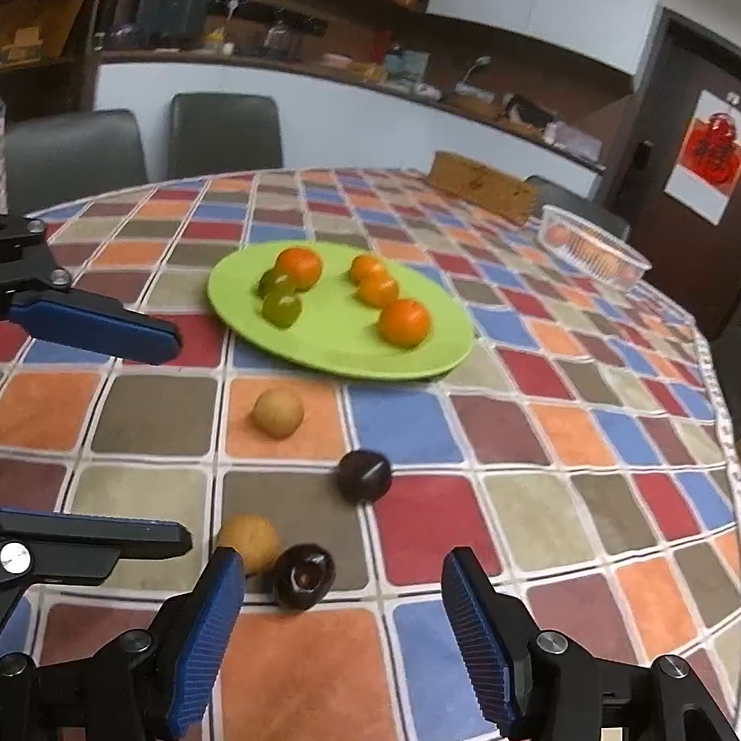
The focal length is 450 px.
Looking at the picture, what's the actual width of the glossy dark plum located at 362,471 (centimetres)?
~2.8 centimetres
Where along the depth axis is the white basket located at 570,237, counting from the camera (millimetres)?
~713 millimetres
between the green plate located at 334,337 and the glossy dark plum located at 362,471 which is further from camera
the green plate
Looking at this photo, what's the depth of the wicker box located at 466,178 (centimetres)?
~86.9 centimetres
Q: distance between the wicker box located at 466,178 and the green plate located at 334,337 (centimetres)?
~80.5 centimetres
